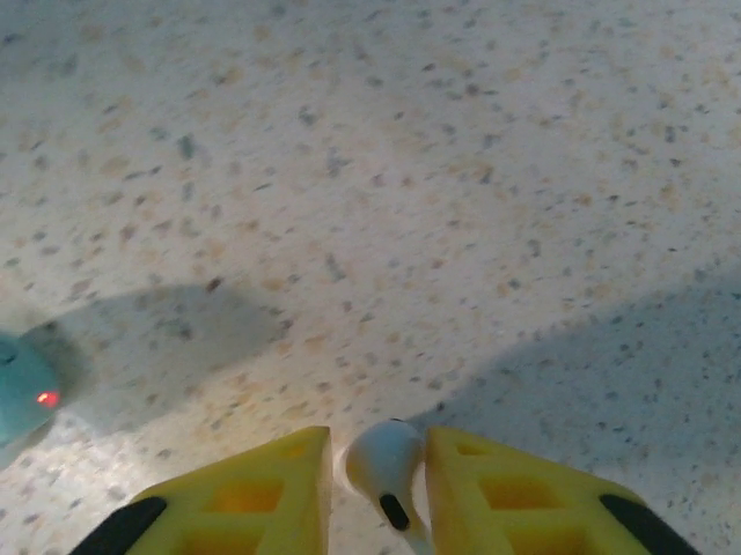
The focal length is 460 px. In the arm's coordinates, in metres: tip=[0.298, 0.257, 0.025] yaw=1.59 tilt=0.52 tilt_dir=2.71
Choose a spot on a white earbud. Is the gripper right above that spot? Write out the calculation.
White earbud: at (384, 460)
Spot straight below the gripper: (369, 436)
Offset right in the picture ≈ 0.003 m
Offset up in the picture ≈ -0.005 m
Picture right, in the arm's axes = (cos(yaw), sin(yaw)) = (cos(1.59), sin(1.59)) = (-0.019, 1.000)
Picture up, in the arm's axes = (-sin(yaw), cos(yaw)) = (-1.000, -0.019)
Move = offset right × picture right + offset up × picture up = 0.003 × (-0.019, 1.000) + (-0.005) × (-1.000, -0.019) = (0.005, 0.003) m
Target = tip + move = (0.298, 0.257) + (0.005, 0.003) = (0.303, 0.260) m
Distance to move = √(0.005² + 0.003²) = 0.006 m
Lined up (within 0.02 m)? 0.006 < 0.02, so yes
